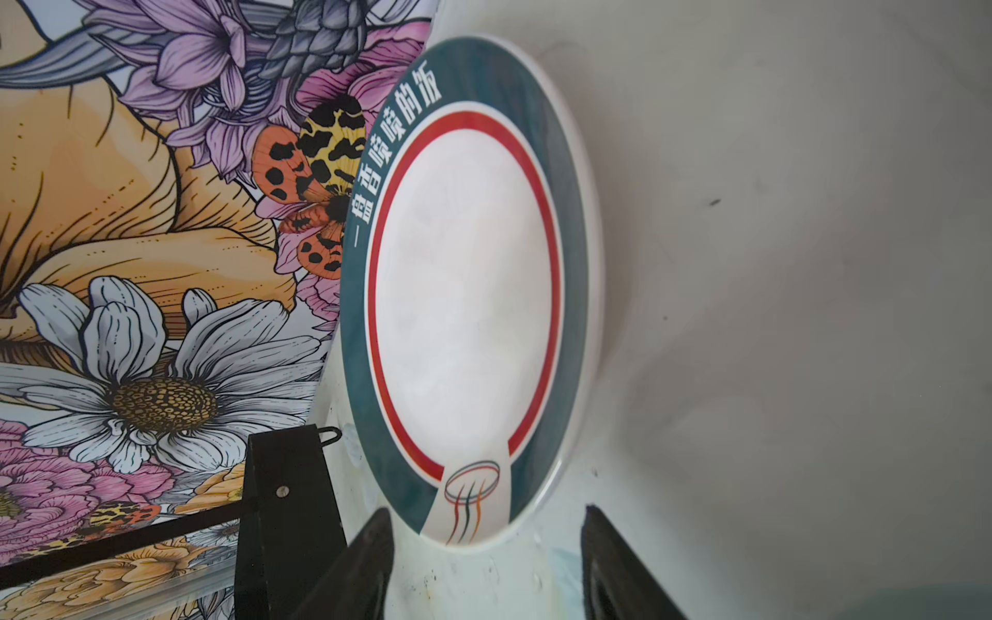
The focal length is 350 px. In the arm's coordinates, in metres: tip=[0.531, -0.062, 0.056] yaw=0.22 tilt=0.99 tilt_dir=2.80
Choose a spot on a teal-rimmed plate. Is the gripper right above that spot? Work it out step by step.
Teal-rimmed plate: pixel (466, 300)
Where the gripper would land: (529, 505)
Error right in the picture ~ -0.056 m
Error up in the picture ~ 0.062 m
Picture right, in the arm's axes = (cos(yaw), sin(yaw)) = (cos(0.22), sin(0.22)) = (0.976, 0.218)
Picture up, in the arm's axes = (-sin(yaw), cos(yaw)) = (-0.218, 0.976)
Move = error right * picture right + error up * picture up = -0.056 * (0.976, 0.218) + 0.062 * (-0.218, 0.976) = (-0.068, 0.048) m
Goal = tip + move = (0.531, -0.062) + (-0.068, 0.048) = (0.463, -0.014) m
Distance to move = sqrt((-0.068)**2 + 0.048**2) = 0.083 m
Lined up (within 0.02 m)? 0.083 >= 0.02, so no
